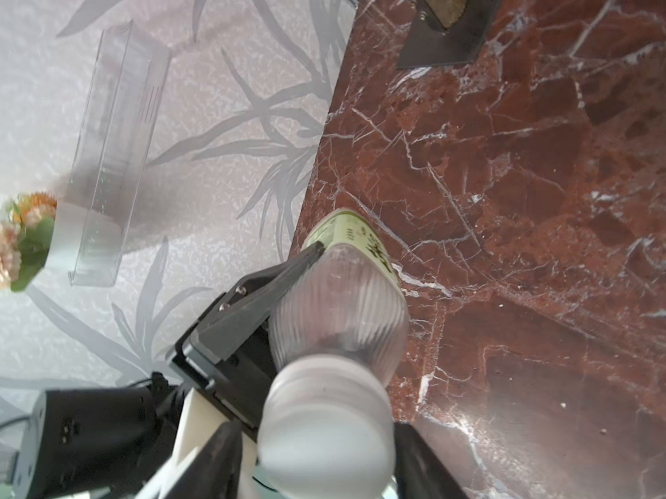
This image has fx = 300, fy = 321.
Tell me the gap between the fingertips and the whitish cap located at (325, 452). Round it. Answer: 2 cm
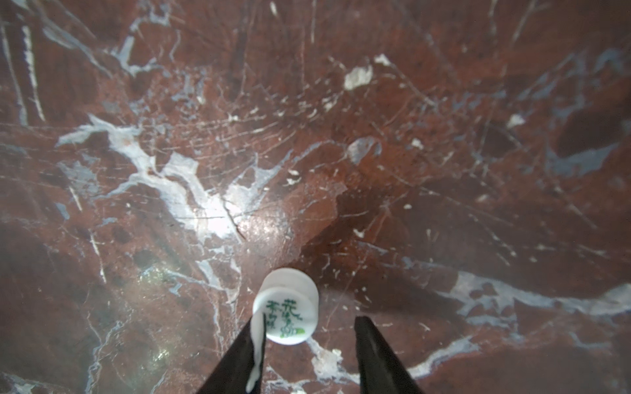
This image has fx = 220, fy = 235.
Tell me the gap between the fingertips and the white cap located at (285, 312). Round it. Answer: 1 cm
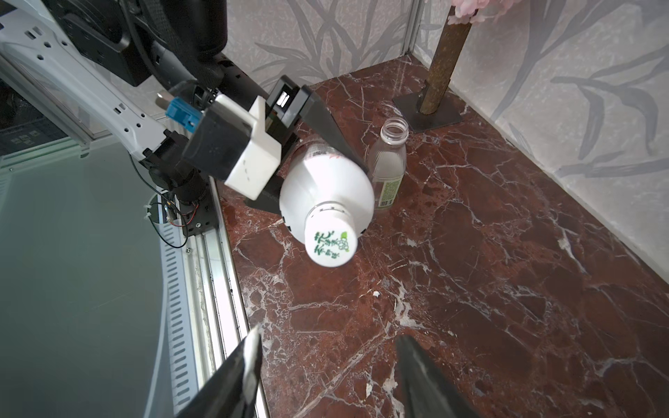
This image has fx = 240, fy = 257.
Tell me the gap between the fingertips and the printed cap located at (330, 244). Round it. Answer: 5 cm
